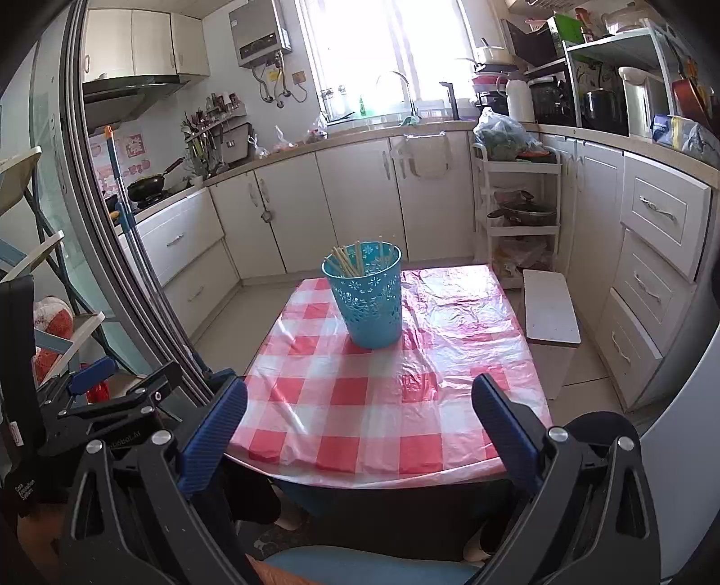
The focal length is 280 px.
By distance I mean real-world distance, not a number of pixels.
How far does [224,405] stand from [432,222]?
1.37 metres

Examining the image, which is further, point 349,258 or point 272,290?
point 272,290

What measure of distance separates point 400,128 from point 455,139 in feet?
0.85

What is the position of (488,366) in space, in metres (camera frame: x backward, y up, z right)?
(-0.398, -0.104, 0.203)

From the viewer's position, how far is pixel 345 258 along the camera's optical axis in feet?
1.60

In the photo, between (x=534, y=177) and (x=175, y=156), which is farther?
(x=175, y=156)

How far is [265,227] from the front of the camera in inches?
59.00

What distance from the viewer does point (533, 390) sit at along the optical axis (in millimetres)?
333

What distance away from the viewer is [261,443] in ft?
1.17

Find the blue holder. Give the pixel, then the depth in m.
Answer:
(369, 306), 0.432 m

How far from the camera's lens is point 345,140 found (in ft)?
3.80

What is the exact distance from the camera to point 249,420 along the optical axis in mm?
395

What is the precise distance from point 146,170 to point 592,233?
100.81 inches

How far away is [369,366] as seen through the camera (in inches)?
18.13

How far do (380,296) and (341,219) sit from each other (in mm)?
1079

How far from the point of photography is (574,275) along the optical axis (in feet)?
2.97

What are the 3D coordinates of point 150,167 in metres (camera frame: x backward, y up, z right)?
(-1.403, 0.977, -1.518)
